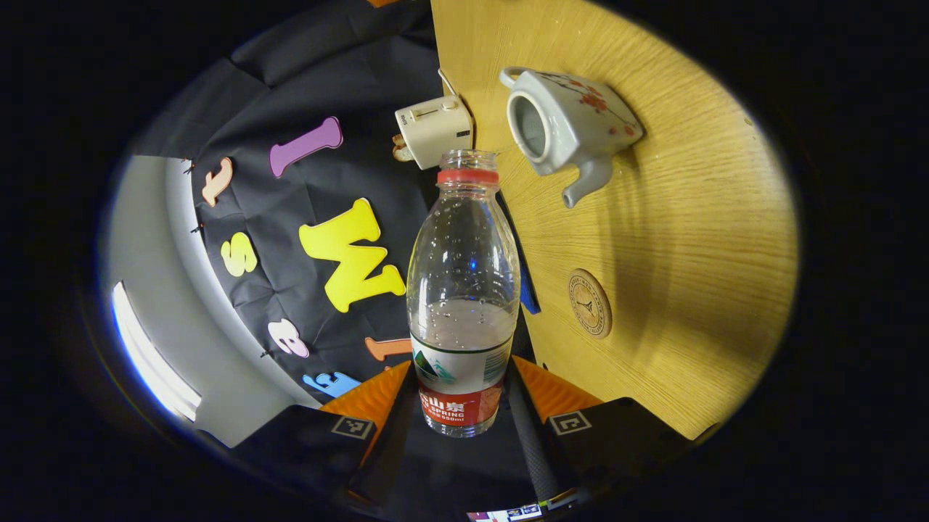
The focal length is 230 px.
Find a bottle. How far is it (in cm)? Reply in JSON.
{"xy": [462, 276], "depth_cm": 9.5}
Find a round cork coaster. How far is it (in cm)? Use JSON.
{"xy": [598, 310], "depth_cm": 28.2}
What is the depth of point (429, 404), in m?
0.114
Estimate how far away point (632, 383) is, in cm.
21.3
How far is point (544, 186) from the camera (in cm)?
31.2
